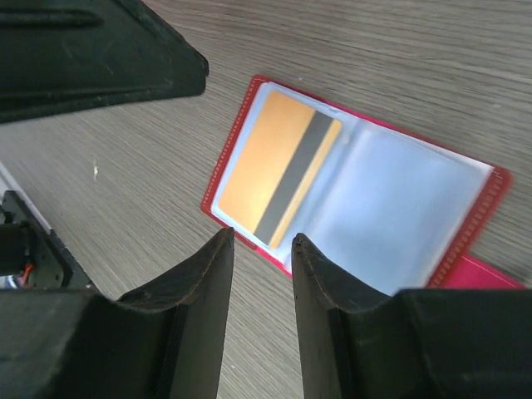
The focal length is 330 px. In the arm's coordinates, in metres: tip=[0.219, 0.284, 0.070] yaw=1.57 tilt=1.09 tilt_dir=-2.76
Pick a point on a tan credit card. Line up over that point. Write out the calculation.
Tan credit card: at (293, 136)
Where the gripper would land: (313, 236)
Offset right in the picture ≈ -0.008 m
Offset up in the picture ≈ 0.059 m
Picture right, in the arm's axes = (cos(yaw), sin(yaw)) = (cos(1.57), sin(1.57)) = (0.001, 1.000)
Picture up, in the arm's axes = (-sin(yaw), cos(yaw)) = (-1.000, 0.001)
Move = offset right * picture right + offset up * picture up = -0.008 * (0.001, 1.000) + 0.059 * (-1.000, 0.001) = (-0.059, -0.008) m
Goal = tip + move = (0.219, 0.284) + (-0.059, -0.008) = (0.160, 0.276) m
Distance to move = sqrt((-0.059)^2 + (-0.008)^2) = 0.060 m
Lined up before moving (within 0.02 m)? 0.060 >= 0.02, so no
